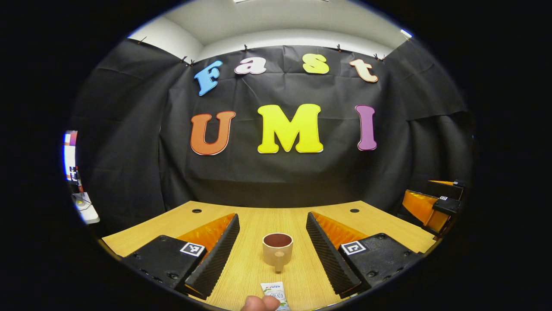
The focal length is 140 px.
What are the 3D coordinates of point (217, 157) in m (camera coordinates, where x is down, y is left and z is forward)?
(-0.013, 0.322, 0.734)

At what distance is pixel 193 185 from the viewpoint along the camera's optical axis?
72.3 centimetres

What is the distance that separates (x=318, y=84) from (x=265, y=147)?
1.857 ft

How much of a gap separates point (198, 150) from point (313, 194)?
0.722 metres

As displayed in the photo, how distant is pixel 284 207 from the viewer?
706 millimetres

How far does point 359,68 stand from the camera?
0.706 meters

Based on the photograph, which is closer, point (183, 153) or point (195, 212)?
point (195, 212)

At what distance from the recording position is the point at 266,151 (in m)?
0.719

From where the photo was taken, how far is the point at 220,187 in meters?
0.719

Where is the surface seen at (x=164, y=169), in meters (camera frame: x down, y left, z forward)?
(0.082, 0.725, 0.699)

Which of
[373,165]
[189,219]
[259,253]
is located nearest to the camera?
[259,253]

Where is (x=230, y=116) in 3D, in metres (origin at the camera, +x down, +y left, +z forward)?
(-0.287, 0.261, 0.754)

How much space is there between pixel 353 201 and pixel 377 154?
13.95 inches

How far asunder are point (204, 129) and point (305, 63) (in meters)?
0.840

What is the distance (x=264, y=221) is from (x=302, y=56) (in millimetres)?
1204

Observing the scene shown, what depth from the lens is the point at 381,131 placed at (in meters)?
0.665

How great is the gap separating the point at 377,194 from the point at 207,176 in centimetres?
100.0

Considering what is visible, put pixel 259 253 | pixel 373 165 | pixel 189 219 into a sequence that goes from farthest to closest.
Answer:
pixel 373 165
pixel 189 219
pixel 259 253

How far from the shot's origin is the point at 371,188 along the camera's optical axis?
0.642m

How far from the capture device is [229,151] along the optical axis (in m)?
0.736

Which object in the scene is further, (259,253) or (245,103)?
(245,103)

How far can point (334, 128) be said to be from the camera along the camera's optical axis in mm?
705
